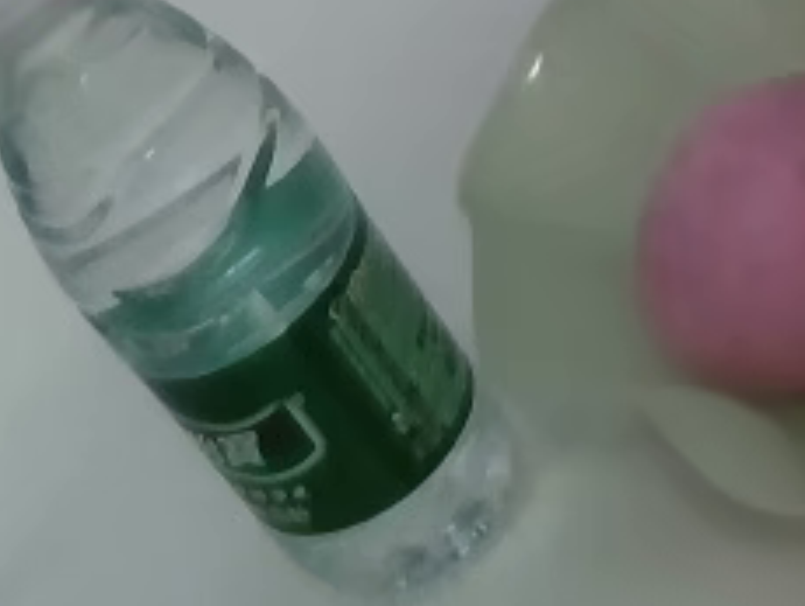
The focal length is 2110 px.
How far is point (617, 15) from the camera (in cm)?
47.7
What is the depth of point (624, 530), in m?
0.45
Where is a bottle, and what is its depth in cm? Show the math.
Pixel: (183, 201)
Endpoints: (92, 318), (313, 140)
Span in pixels = sqrt((313 - 92)**2 + (318 - 140)**2) = 284 px
Actual span ~ 5.5 cm
Distance = focal length * actual span / span in pixels = 2110 * 5.5 / 284 = 40.9 cm
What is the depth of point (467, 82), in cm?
58.5
